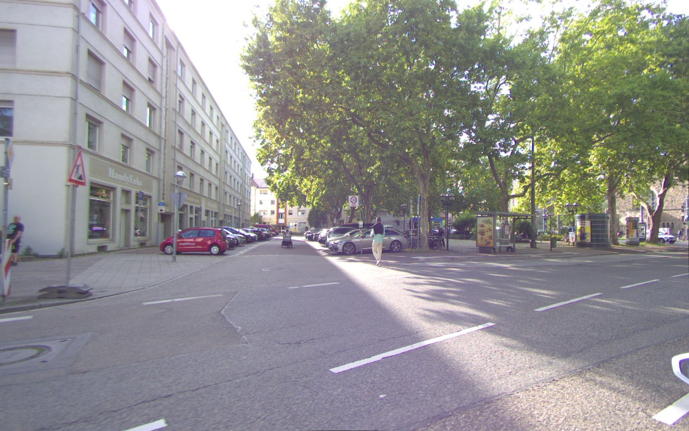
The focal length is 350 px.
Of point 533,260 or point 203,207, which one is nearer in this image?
point 533,260

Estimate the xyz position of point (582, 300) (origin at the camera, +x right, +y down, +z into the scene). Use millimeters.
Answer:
(4623, 1559, 6941)

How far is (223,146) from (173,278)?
4521cm

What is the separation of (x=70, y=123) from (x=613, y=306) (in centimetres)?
2053

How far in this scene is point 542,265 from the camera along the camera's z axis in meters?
14.0

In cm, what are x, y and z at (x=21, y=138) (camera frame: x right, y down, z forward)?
(-1413, -330, 1531)

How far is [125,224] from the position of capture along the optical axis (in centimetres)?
2160

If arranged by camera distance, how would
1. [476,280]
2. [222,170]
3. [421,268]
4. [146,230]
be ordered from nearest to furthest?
1. [476,280]
2. [421,268]
3. [146,230]
4. [222,170]

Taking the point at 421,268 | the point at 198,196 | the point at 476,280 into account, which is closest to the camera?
the point at 476,280

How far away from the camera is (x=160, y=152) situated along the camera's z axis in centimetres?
2771

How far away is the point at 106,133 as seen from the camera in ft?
62.1

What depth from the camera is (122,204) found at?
20990 millimetres

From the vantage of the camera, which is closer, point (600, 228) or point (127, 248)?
point (127, 248)

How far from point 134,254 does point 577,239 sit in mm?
31979

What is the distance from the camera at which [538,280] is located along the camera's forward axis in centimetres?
936

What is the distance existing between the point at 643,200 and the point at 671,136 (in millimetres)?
22074

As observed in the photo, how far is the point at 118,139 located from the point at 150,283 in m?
15.9

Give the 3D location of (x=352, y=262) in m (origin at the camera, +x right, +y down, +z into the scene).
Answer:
(0.22, 1.62, 13.32)

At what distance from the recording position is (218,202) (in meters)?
50.0

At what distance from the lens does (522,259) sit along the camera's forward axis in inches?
672

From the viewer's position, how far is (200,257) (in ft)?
52.6

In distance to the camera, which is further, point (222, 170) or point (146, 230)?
point (222, 170)

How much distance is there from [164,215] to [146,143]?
644 cm
